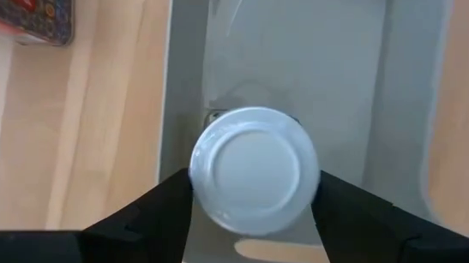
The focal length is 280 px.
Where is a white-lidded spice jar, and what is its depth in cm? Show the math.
Location: (253, 170)
Opposite edges: (235, 108), (273, 232)
Size in pixels = sqrt((273 - 235)**2 + (232 - 108)**2) = 130 px
Physical size ~ 4.5 cm
Depth = focal length * physical size / size in pixels = 280 * 4.5 / 130 = 9.7 cm
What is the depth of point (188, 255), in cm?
12.7
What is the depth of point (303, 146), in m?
0.094
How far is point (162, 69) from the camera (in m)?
0.205
